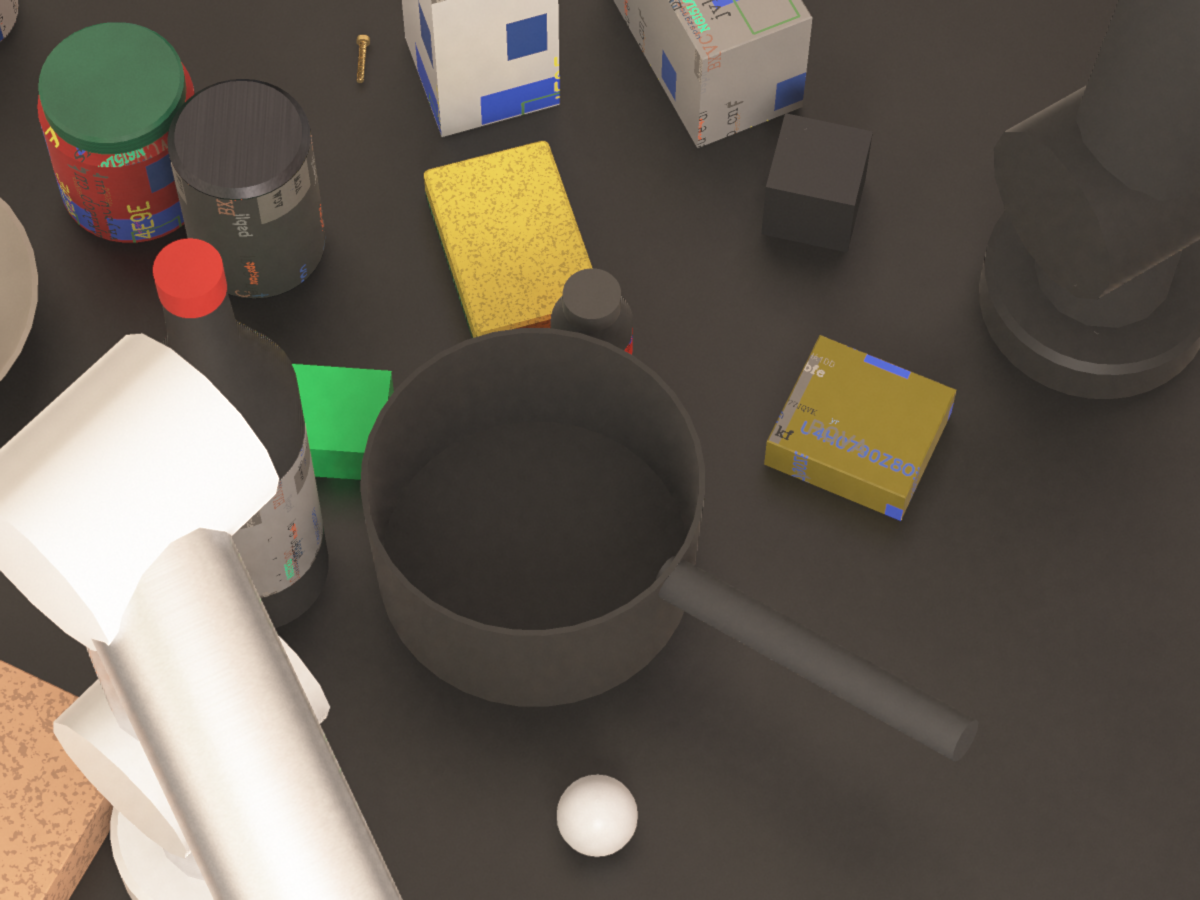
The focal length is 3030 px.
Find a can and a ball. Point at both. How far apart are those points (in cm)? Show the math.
Can: at (249, 184), depth ≈ 155.0 cm
Ball: at (597, 815), depth ≈ 147.0 cm
Offset across the image ≈ 36.0 cm
Depth offset = 155.0 - 147.0 = 8.0 cm
Straight-line distance = sqrt(offset across the image^2 + depth offset^2) = sqrt(36.0^2 + 8.0^2) = 36.9 cm
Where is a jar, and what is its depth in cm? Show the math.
Position in the image: (114, 128)
Edges: (104, 238), (122, 22)
Size in pixels = sqrt((122 - 104)^2 + (238 - 22)^2) = 217 px
Real size ≈ 12.1 cm
Depth = focal length * real size / size in pixels = 3030 * 12.1 / 217 = 169.0 cm
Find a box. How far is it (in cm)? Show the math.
Position in the image: (859, 427)
Edges: (789, 397), (930, 456)
Size in pixels = sqrt((930 - 789)^2 + (456 - 397)^2) = 153 px
Real size ≈ 8.0 cm
Depth = focal length * real size / size in pixels = 3030 * 8.0 / 153 = 158.4 cm
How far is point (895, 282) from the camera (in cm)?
165.3
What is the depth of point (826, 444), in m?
1.58
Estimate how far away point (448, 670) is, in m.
1.53
